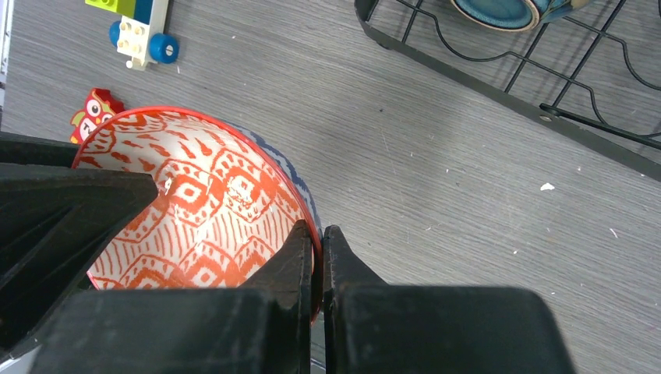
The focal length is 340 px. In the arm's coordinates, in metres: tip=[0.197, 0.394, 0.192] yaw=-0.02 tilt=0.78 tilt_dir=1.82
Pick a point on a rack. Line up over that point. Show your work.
Rack: pixel (570, 72)
Going straight down, the gripper lands at: (369, 187)
Offset right in the picture ≈ 0.159 m
Offset up in the picture ≈ 0.097 m
Picture right, in the arm's axes = (cos(yaw), sin(yaw)) = (cos(-0.02), sin(-0.02)) = (1.000, -0.020)
Picture up, in the arm's axes = (-sin(yaw), cos(yaw)) = (0.020, 1.000)
Move = offset right · picture right + offset up · picture up = 0.159 · (1.000, -0.020) + 0.097 · (0.020, 1.000) = (0.161, 0.094) m
Goal = tip + move = (0.197, 0.394) + (0.161, 0.094) = (0.358, 0.488) m
Distance to move = √(0.161² + 0.094²) = 0.186 m
Already lined up (within 0.02 m)? 0.186 ≥ 0.02, so no
